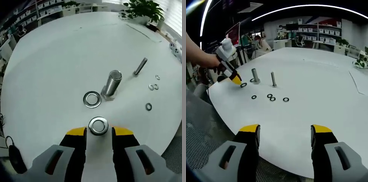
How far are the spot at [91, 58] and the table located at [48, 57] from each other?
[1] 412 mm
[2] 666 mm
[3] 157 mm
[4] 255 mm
3
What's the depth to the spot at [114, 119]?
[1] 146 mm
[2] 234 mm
1
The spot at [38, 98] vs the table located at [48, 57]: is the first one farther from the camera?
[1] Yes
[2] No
2
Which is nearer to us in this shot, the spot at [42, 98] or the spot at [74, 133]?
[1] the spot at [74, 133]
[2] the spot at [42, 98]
1
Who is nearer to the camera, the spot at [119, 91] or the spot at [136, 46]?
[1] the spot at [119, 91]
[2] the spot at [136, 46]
1
